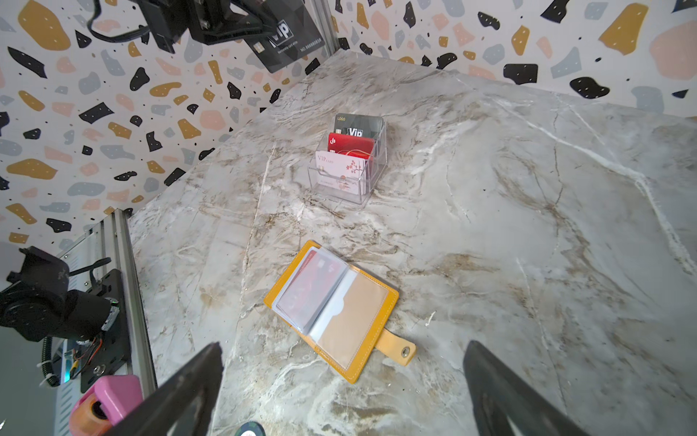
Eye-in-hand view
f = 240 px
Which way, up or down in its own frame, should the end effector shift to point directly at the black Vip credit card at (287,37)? For pointing at the black Vip credit card at (287,37), the required vertical shift in the gripper's frame is up.
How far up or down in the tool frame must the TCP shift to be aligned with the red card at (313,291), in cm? The up/down offset of the red card at (313,291) from the tool axis, in the gripper's frame, is 13.6 cm down.
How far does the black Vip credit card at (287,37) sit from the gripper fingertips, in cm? I estimate 26.8 cm.
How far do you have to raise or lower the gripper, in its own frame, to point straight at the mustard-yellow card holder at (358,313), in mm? For the arm to point straight at the mustard-yellow card holder at (358,313), its up/down shift in gripper coordinates is 138 mm down.
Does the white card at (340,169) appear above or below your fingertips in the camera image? In the camera image, the white card at (340,169) is above the fingertips.
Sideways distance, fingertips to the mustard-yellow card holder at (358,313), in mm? Roughly 20 mm to the right for the mustard-yellow card holder at (358,313).
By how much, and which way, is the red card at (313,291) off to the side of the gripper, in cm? Maybe 3.6 cm to the left.
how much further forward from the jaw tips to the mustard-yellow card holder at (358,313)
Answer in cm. Close to 14.7 cm.
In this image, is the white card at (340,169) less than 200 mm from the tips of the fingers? No
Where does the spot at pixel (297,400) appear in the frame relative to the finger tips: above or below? In the frame, the spot at pixel (297,400) is below the finger tips.
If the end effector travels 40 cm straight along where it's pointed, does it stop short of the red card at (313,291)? No
